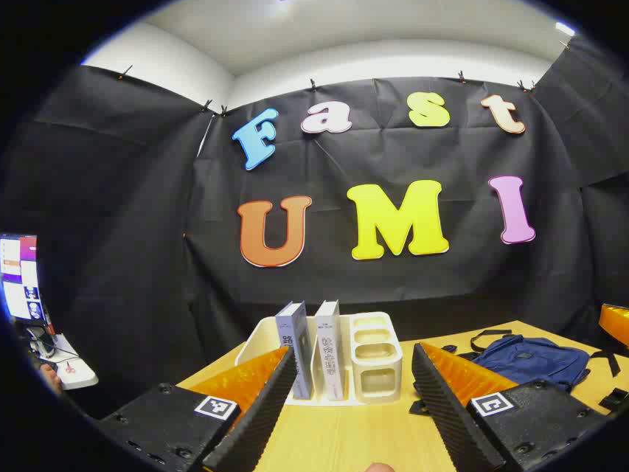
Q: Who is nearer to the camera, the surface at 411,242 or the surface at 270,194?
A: surface at 411,242
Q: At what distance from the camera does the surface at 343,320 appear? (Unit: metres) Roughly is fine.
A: 0.52
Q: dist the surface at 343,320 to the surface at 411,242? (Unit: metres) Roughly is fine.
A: 0.38
